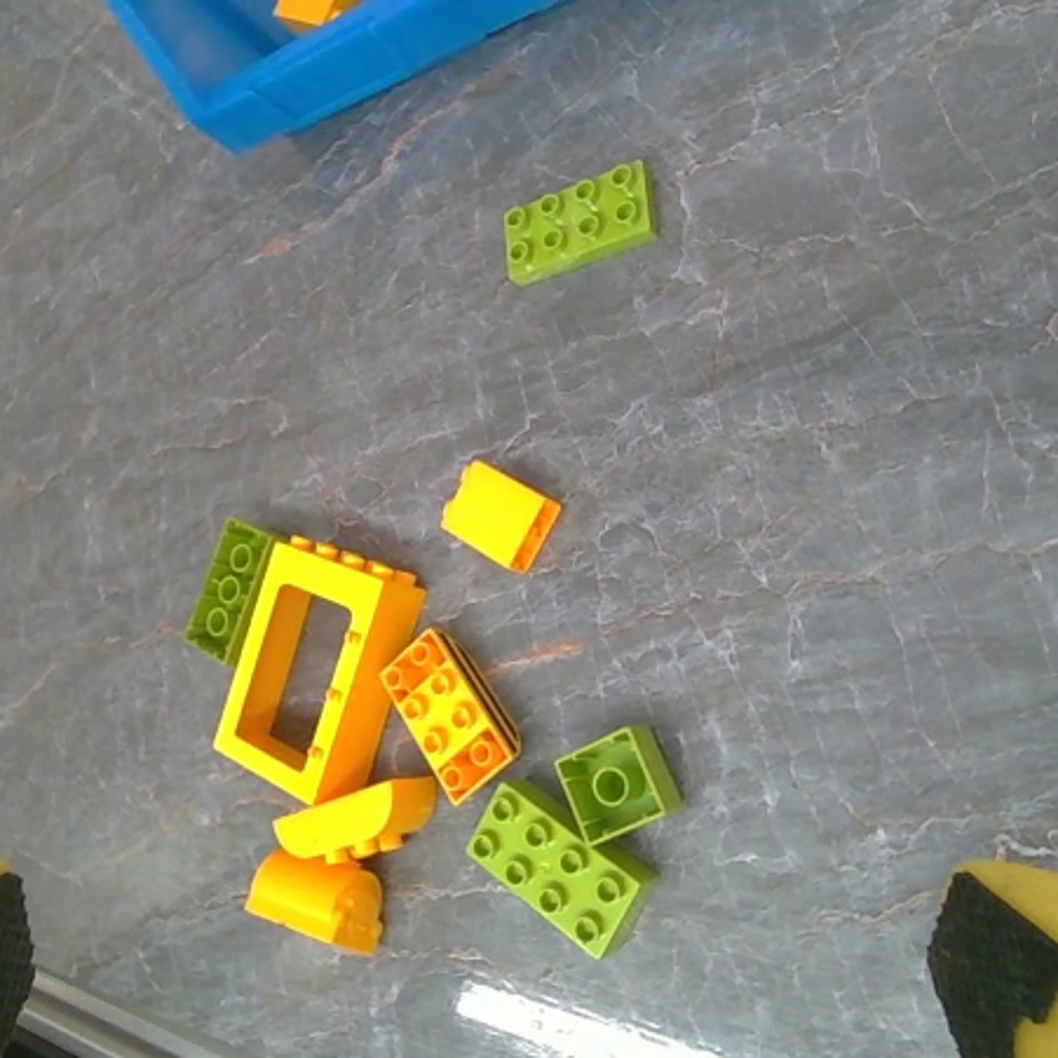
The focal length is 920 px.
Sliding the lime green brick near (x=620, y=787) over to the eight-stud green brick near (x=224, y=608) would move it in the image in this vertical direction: up.
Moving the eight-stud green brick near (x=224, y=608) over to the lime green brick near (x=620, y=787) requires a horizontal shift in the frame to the right.
